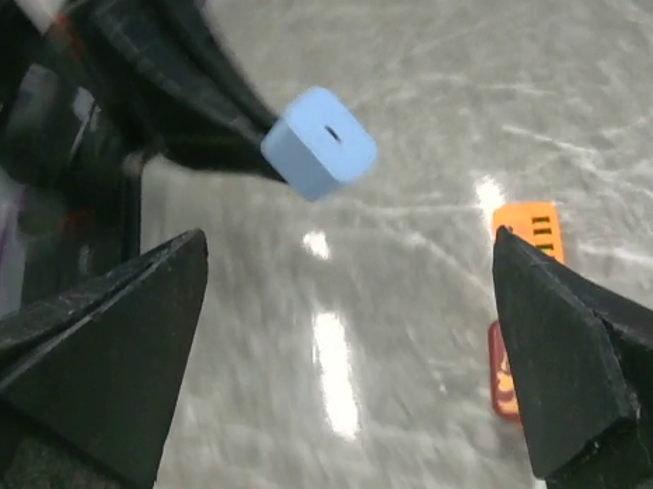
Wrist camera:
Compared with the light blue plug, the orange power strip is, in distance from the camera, farther.
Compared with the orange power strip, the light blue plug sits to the left in the photo.
